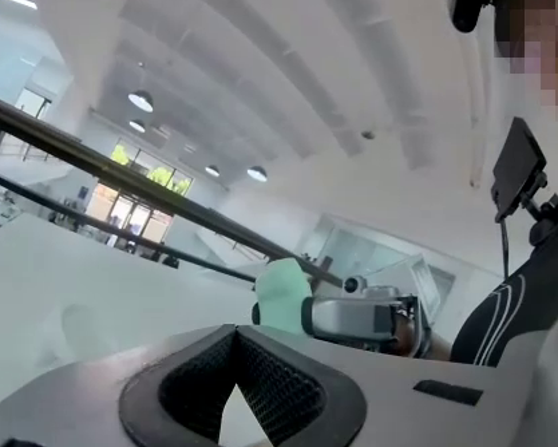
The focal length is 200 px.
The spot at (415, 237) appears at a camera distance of 366.0 centimetres.
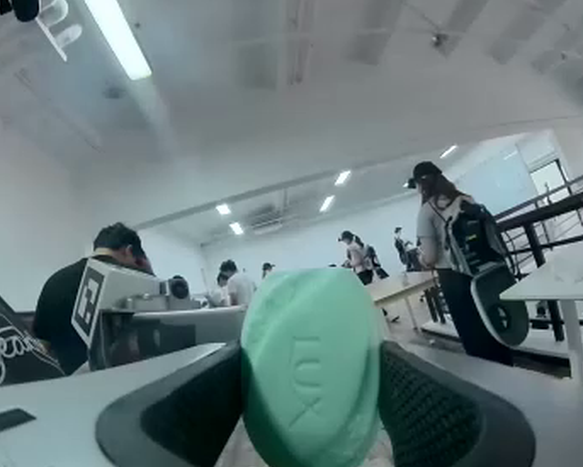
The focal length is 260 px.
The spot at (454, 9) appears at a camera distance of 245.0 centimetres.
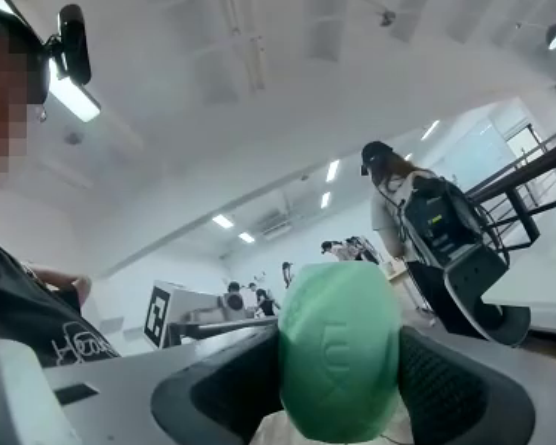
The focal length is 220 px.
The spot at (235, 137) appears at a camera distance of 278.9 centimetres.
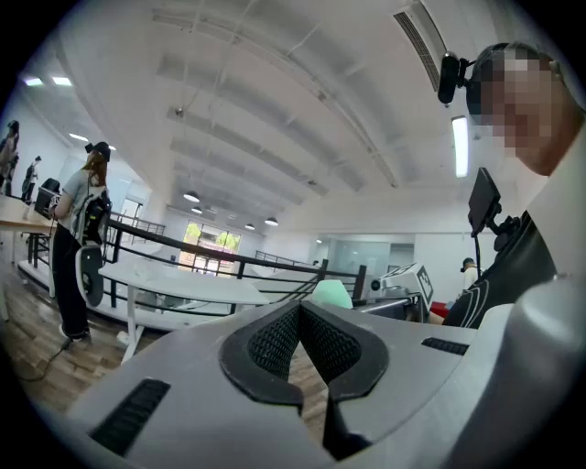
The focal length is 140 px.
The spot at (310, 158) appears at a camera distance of 355.6 centimetres.
